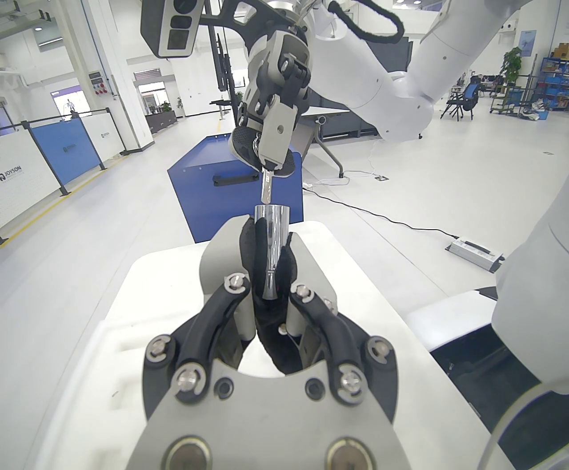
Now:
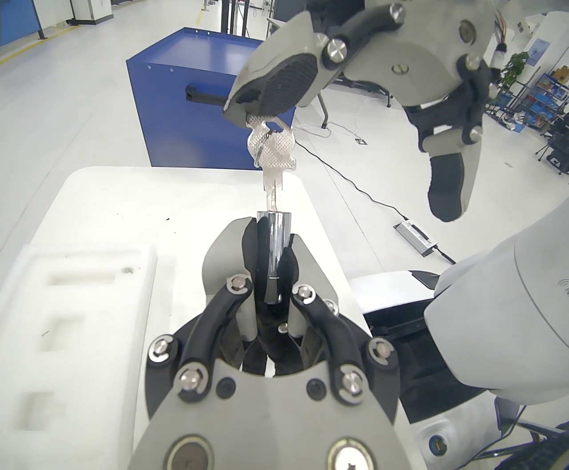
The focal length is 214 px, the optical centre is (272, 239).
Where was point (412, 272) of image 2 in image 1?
[480, 290]
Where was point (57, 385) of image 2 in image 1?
[124, 440]
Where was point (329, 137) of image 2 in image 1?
[349, 183]
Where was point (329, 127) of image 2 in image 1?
[346, 175]
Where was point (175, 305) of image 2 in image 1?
hidden
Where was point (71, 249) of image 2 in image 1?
[136, 318]
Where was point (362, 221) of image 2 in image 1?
[407, 252]
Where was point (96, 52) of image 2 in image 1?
[145, 171]
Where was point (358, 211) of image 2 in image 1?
[400, 243]
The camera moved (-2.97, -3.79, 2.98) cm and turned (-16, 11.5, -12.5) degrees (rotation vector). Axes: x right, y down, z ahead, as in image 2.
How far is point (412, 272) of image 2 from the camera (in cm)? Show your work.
Same point in image 1: (480, 290)
Lens distortion: too large to triangulate
Estimated depth ~ 85.4 cm
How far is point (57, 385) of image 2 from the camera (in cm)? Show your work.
Same point in image 1: (124, 440)
Lens distortion: too large to triangulate
Estimated depth ~ 22.6 cm
